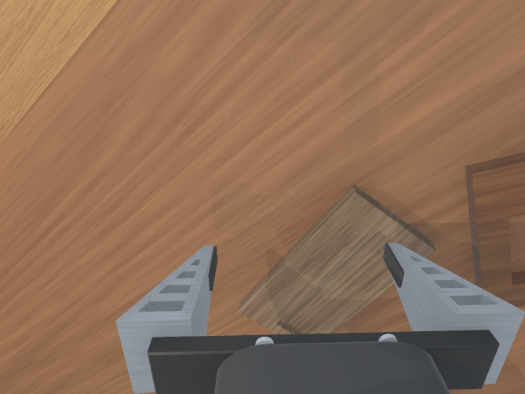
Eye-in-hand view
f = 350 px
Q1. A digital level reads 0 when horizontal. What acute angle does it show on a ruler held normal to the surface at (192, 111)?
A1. About 90°.

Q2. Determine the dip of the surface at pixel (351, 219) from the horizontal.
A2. About 0°.

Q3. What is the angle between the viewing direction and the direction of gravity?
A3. About 29°.

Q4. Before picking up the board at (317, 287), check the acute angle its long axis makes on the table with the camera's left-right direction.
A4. About 55°.

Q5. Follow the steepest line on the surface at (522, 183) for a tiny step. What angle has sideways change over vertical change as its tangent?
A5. About 90°.

